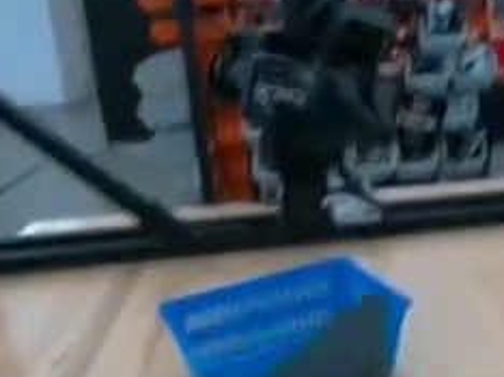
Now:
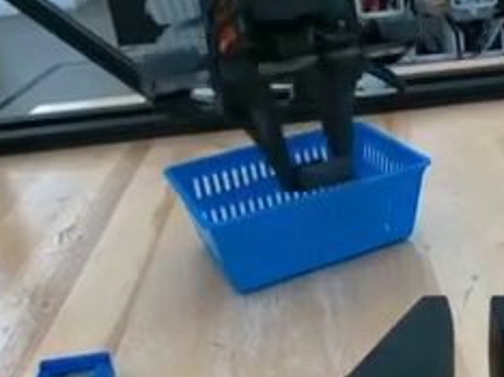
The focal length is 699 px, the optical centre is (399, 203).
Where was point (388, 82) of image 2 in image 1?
[372, 208]
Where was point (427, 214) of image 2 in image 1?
[407, 349]
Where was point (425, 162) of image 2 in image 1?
[407, 302]
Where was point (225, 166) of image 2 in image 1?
[215, 301]
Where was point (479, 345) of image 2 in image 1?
out of view
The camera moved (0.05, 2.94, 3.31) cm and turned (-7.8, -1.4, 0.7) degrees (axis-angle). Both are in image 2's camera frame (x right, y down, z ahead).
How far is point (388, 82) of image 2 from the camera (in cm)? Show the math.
In image 1: (372, 208)
Lens distortion: small
With the camera's turn undone = (372, 208) rotated by (7.8, 1.4, -0.7) degrees = (388, 113)
Shift in y = 113 − 82 = 31 px
Pixels from centre = 113 − 203 = -90 px
Depth = (focal length × move down − pixels from centre × move ahead) ÷ shift = (699 × 2.94 − (-90) × 3.31) ÷ 31 = (2055.06 − (-297.9)) ÷ 31 = 2352.96 ÷ 31 = 75.9 cm
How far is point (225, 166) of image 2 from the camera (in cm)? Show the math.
In image 1: (215, 301)
Lens distortion: small
With the camera's turn undone = (215, 301) rotated by (7.8, 1.4, -0.7) degrees = (235, 207)
Shift in y = 207 − 166 = 41 px
Pixels from centre = 207 − 203 = 4 px
Depth = (focal length × move down − pixels from centre × move ahead) ÷ shift = (699 × 2.94 − 4 × 3.31) ÷ 41 = (2055.06 − 13.24) ÷ 41 = 2041.82 ÷ 41 = 49.8 cm
